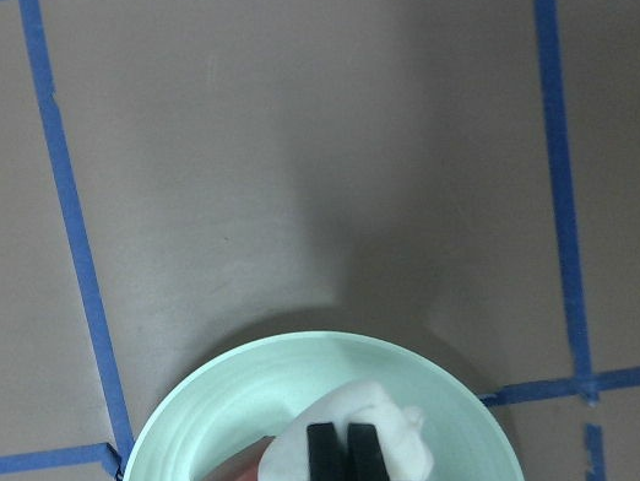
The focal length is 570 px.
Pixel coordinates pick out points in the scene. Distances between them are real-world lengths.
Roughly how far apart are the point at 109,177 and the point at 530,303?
21.8cm

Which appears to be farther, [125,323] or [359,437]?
[125,323]

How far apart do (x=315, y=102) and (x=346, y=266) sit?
0.082 m

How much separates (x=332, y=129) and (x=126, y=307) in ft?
0.454

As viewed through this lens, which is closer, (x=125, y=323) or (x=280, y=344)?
(x=280, y=344)

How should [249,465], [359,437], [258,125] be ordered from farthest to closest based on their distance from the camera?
[258,125]
[249,465]
[359,437]

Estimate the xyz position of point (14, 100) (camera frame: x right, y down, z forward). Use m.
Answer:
(-0.152, -0.070, 0.279)

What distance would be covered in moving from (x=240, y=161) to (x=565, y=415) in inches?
8.14

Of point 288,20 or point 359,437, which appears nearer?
point 359,437

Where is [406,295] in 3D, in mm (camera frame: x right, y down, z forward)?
(43, 27, 286)

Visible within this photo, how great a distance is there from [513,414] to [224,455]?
0.489 ft

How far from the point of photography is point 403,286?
0.935 ft

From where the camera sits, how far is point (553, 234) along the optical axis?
0.280 m

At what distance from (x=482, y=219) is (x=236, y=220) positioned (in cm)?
12.1

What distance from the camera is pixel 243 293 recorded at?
0.287m

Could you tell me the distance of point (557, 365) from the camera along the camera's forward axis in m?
0.287

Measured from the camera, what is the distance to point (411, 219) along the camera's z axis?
28.1cm

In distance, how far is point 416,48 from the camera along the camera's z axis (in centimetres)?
27.3

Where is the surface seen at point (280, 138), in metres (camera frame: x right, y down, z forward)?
(-0.020, -0.050, 0.279)

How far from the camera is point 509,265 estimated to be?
28.2cm

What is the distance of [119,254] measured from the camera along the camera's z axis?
11.27 inches

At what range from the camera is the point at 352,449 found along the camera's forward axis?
14.1 cm

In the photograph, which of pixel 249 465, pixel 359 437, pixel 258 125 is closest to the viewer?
pixel 359 437
